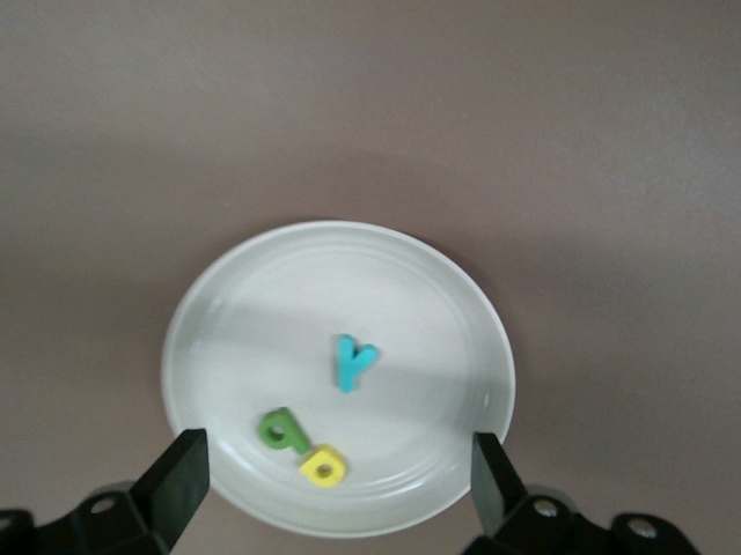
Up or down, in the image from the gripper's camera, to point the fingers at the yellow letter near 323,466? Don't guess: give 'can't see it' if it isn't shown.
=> Down, as the camera sees it.
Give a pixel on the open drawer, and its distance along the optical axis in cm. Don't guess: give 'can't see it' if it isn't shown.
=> can't see it
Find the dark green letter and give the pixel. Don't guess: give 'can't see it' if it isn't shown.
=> 281,430
